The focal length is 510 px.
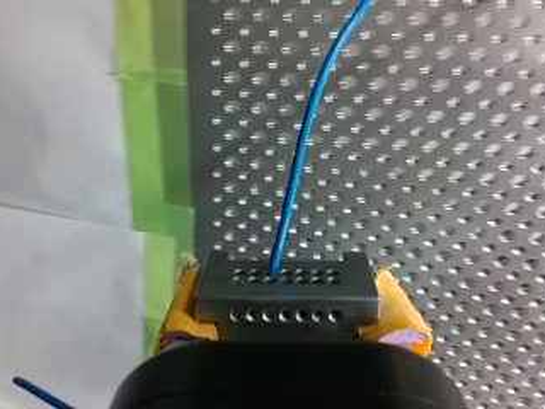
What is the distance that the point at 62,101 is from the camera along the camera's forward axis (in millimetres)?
391

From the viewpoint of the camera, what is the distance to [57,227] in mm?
433

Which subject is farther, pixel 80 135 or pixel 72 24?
pixel 80 135

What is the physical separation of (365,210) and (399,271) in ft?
0.181

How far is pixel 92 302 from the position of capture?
456mm

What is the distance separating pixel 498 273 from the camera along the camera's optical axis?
370 mm

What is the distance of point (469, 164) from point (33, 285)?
384 millimetres

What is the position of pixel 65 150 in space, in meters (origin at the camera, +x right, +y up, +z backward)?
(-0.161, 0.042, -0.404)

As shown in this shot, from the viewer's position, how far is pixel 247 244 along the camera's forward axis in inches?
15.75

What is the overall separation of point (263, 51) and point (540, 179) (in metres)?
0.204

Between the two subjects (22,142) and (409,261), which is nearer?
(409,261)

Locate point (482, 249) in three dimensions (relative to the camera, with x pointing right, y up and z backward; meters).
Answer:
(0.150, -0.032, -0.365)

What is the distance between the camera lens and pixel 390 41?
0.331 metres

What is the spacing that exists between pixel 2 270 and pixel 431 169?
0.383m

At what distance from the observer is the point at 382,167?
35.9 cm

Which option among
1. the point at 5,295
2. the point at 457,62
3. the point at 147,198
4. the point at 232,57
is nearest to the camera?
the point at 457,62

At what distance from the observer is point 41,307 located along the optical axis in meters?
0.476
